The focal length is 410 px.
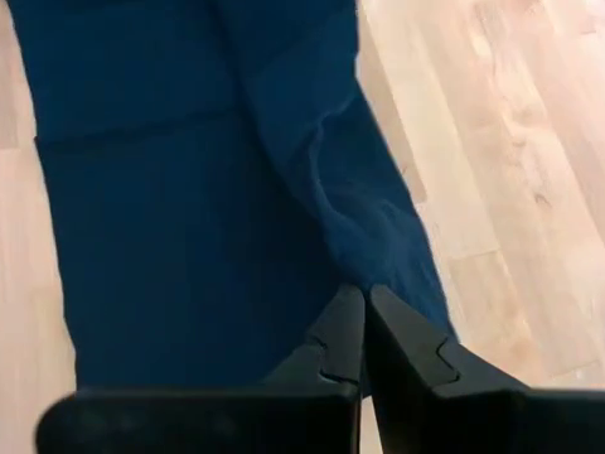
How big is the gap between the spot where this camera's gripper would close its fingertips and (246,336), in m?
0.180

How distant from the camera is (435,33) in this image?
36.4cm

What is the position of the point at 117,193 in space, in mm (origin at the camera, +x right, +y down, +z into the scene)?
(-127, -23, 290)

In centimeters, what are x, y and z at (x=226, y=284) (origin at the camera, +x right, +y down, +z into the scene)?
(-5.1, 3.9, 28.0)

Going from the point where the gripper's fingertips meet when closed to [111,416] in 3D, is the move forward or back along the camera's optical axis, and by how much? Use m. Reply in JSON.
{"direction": "back", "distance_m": 0.072}

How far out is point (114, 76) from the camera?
0.315m

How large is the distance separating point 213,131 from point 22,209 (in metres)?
0.137

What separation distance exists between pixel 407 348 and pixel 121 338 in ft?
0.782

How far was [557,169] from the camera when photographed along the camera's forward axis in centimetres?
33.7

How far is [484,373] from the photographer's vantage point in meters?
0.059

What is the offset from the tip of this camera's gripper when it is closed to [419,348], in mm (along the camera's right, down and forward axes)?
(2, 2, -40)

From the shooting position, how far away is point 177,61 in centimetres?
32.4

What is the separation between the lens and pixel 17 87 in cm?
30.6

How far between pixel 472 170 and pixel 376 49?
0.439ft

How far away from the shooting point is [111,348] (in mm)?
259

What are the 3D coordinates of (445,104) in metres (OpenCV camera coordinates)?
(0.123, -0.106, 0.343)

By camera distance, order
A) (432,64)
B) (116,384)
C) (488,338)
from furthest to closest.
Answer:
1. (432,64)
2. (488,338)
3. (116,384)

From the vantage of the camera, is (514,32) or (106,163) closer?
(106,163)

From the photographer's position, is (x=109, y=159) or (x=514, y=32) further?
(x=514, y=32)

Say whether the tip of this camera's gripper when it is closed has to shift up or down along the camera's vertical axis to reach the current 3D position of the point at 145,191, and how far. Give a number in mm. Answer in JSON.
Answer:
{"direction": "up", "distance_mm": 44}

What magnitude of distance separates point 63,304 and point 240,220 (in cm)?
12.2

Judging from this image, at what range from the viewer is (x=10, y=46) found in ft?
1.033

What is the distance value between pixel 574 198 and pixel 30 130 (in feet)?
1.394

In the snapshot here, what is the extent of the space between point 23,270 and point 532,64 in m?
0.443

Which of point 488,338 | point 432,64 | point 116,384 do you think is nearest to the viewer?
point 116,384

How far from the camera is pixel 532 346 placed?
29.1 centimetres

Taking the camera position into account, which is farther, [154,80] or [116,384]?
[154,80]
